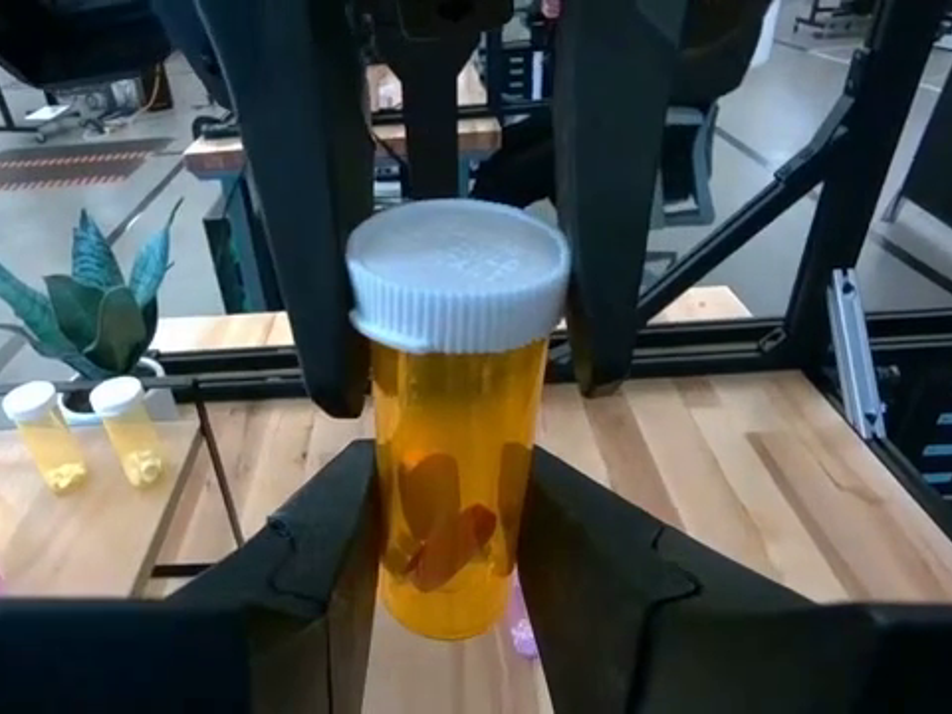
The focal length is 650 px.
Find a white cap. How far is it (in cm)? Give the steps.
Position in the image: (457, 258)
Endpoints: (350, 275), (568, 275)
Size in pixels = 568 - 350 = 218 px
Physical size ≈ 2.6 cm
Distance = focal length * physical size / size in pixels = 650 * 2.6 / 218 = 7.8 cm
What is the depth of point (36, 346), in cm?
53.8
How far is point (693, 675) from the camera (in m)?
0.05
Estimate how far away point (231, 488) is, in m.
0.58
